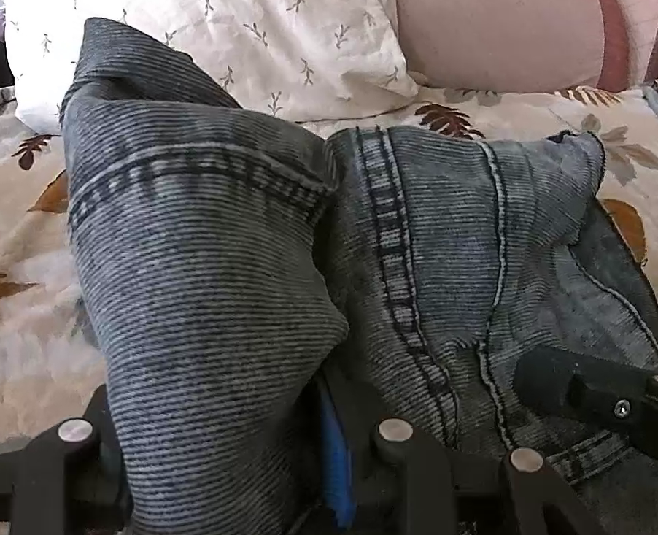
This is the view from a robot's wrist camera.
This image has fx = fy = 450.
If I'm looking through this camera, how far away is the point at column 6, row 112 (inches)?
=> ~13.5 inches
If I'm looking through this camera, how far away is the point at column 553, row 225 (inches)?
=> ~5.9 inches
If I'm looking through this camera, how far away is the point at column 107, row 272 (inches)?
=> ~3.2 inches
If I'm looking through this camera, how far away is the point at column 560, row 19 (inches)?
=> ~18.5 inches
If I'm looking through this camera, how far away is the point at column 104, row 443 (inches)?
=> ~2.9 inches
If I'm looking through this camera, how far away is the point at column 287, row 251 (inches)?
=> ~4.2 inches
